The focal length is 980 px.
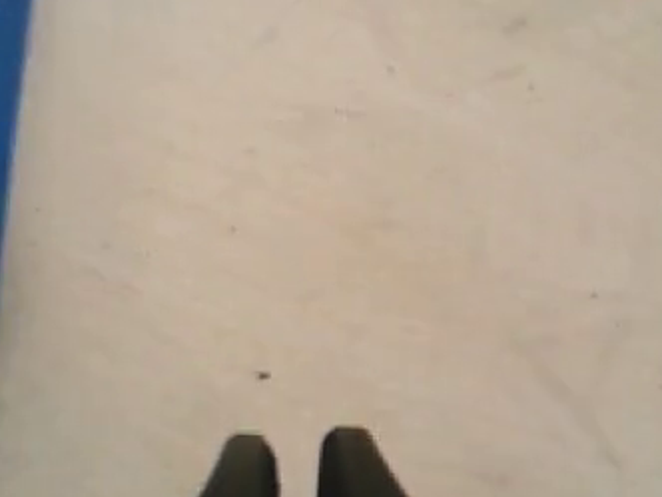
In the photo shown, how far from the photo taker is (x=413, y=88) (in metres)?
0.144

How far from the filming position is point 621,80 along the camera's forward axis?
5.63 inches

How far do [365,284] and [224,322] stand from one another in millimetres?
22

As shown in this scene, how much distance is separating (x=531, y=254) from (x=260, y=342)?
0.137 ft

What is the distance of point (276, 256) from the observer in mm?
145

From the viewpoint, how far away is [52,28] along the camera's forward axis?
14.5 cm

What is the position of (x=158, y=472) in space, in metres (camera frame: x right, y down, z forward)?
(-0.026, 0.033, 0.147)

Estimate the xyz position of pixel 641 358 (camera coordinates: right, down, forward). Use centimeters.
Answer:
(4.5, 1.6, 14.4)

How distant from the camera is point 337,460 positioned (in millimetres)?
107

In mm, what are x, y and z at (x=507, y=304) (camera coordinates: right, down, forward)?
(26, 8, 144)

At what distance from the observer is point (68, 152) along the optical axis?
0.145 m

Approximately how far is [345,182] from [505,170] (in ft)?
0.076

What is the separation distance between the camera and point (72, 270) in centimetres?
14.6

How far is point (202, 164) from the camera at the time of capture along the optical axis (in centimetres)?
14.5

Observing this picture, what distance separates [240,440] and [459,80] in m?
0.062

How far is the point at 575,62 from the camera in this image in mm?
143
